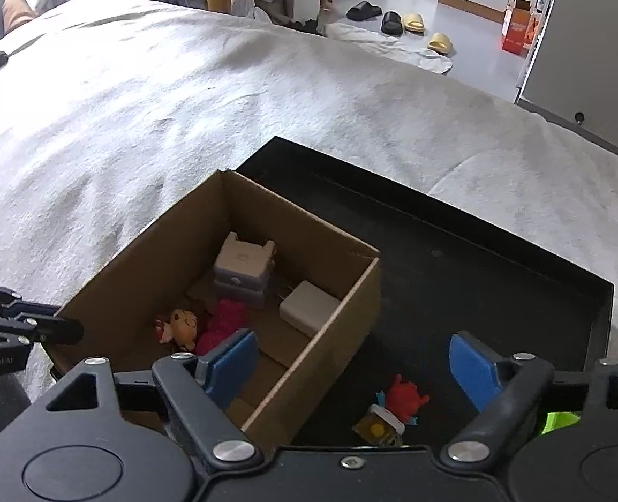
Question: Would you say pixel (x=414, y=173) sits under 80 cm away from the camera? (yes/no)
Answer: Yes.

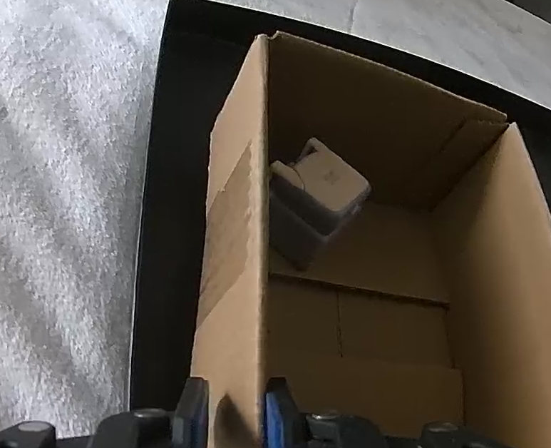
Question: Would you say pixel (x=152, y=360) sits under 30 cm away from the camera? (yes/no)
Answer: Yes.

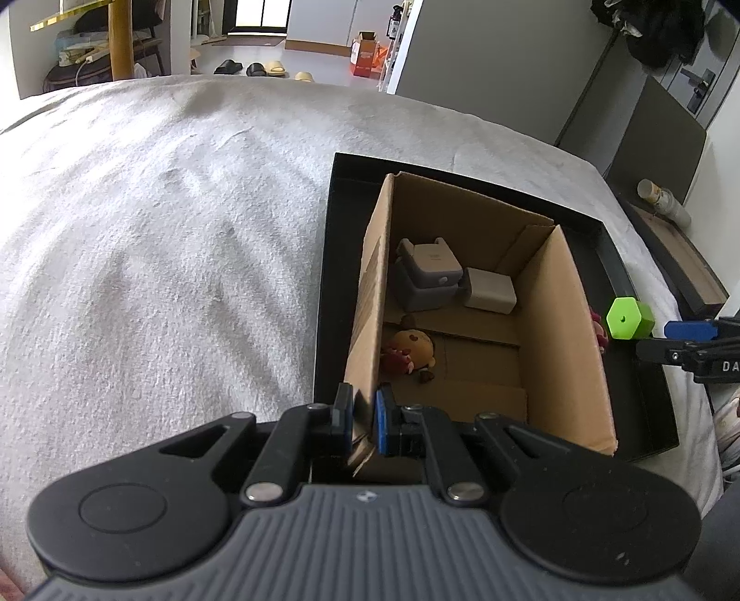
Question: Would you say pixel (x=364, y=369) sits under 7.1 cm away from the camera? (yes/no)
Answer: No.

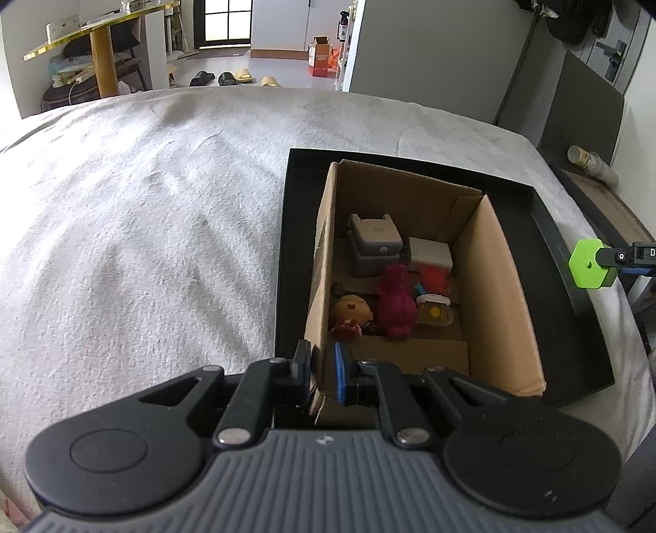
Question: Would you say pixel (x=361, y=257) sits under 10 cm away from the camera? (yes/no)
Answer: No.

